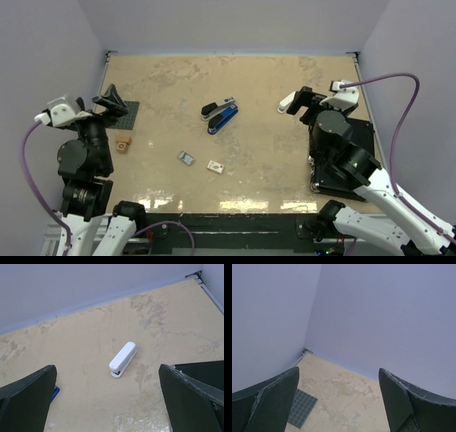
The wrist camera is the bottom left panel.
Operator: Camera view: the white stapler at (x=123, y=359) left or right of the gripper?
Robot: Right.
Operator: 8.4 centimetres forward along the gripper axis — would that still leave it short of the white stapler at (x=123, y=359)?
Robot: Yes.
